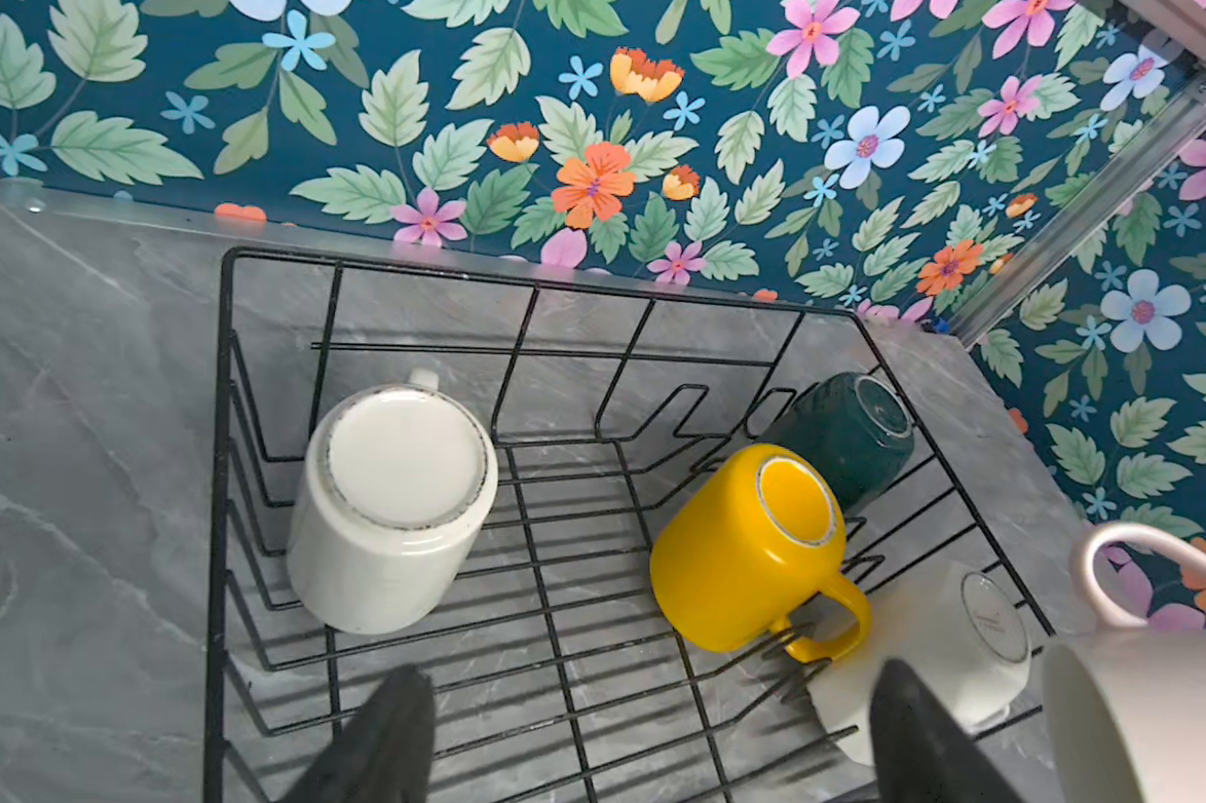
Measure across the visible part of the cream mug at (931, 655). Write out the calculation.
True size ~ 12.9 cm
Endpoints: (819, 716), (1017, 610)
Apparent size = sqrt((1017 - 819)**2 + (716 - 610)**2) = 225 px
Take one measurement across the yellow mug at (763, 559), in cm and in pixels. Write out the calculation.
True size ~ 11.6 cm
Endpoints: (654, 592), (845, 536)
Apparent size = sqrt((845 - 654)**2 + (592 - 536)**2) = 199 px
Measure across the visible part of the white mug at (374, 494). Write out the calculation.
True size ~ 7.7 cm
Endpoints: (305, 459), (471, 545)
Apparent size = sqrt((471 - 305)**2 + (545 - 459)**2) = 187 px
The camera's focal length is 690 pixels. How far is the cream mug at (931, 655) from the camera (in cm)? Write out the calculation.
Depth = focal length * true size / apparent size = 690 * 12.9 / 225 = 39.6 cm
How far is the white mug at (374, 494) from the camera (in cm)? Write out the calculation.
Depth = focal length * true size / apparent size = 690 * 7.7 / 187 = 28.4 cm
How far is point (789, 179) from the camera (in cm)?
65.9
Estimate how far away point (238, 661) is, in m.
0.314
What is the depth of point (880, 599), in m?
0.392
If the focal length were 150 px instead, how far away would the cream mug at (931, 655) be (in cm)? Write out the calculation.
Depth = focal length * true size / apparent size = 150 * 12.9 / 225 = 8.6 cm
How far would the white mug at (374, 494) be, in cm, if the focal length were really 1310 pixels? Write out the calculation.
Depth = focal length * true size / apparent size = 1310 * 7.7 / 187 = 53.9 cm
